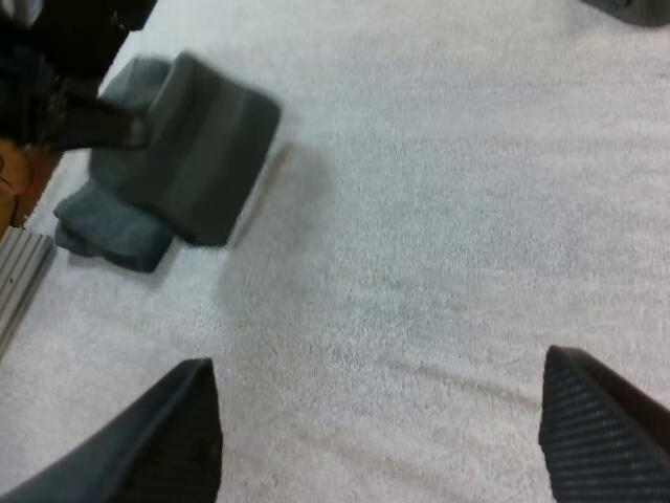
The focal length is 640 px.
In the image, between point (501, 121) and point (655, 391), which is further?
point (501, 121)

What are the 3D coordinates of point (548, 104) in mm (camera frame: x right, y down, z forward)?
(158, -121, 495)

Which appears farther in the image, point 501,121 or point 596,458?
point 501,121

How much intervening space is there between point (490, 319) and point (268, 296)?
0.19 meters

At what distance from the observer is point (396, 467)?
433 mm

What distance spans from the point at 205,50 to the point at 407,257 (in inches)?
15.28

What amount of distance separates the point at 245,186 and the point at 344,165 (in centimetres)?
9.1

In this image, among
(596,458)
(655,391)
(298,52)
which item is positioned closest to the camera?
(596,458)

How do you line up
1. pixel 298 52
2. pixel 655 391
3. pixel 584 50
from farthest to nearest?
pixel 298 52 > pixel 584 50 > pixel 655 391

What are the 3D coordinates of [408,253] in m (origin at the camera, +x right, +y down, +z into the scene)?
(0.052, -0.007, 0.497)

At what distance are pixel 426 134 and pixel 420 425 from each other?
24.1 cm

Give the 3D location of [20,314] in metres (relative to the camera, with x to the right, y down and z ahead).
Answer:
(-0.345, 0.057, 0.689)

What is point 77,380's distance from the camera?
1.991ft

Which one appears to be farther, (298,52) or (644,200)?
(298,52)

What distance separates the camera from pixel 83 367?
2.006 feet

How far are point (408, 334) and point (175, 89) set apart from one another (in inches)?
9.75

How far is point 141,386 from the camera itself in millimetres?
567

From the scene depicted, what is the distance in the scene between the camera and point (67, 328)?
64.6 centimetres

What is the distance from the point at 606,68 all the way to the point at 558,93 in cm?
3.8

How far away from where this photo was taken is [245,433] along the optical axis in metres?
0.50

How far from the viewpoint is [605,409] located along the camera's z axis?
3.61 inches

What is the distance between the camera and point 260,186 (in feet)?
1.97

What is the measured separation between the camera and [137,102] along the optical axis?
1.541ft
